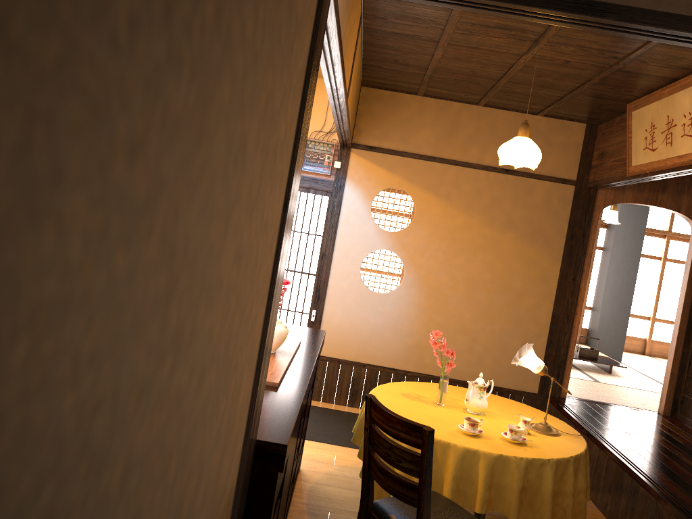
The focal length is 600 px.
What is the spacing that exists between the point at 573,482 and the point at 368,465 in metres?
1.20

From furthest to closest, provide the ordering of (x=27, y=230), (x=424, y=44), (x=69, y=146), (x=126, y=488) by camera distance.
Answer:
(x=424, y=44), (x=126, y=488), (x=69, y=146), (x=27, y=230)

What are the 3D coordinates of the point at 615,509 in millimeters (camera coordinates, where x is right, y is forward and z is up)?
(1832, 4076, -1817)

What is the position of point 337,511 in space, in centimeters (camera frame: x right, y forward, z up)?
(-5, 361, -162)

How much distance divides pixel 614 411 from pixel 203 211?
5.60m

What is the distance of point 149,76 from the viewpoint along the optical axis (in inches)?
23.3

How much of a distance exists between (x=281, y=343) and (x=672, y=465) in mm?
3009

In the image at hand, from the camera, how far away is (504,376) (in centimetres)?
571

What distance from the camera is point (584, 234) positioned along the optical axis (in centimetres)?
565

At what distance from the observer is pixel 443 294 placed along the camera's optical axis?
5.70 metres

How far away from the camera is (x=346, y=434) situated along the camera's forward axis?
16.3ft

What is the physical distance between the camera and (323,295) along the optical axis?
225 inches

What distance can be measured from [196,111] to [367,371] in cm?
517

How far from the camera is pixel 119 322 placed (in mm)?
627

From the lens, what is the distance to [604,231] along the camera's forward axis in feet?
46.0

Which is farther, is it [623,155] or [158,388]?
[623,155]

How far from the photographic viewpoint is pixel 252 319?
1523 mm

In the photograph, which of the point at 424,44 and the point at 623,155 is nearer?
the point at 424,44

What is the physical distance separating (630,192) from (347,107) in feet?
10.6

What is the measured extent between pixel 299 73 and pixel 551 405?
490 centimetres

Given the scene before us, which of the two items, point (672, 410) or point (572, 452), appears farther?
point (672, 410)

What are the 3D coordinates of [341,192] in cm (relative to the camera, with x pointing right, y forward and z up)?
(-4, 570, 47)

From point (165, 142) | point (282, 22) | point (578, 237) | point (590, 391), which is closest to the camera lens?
point (165, 142)
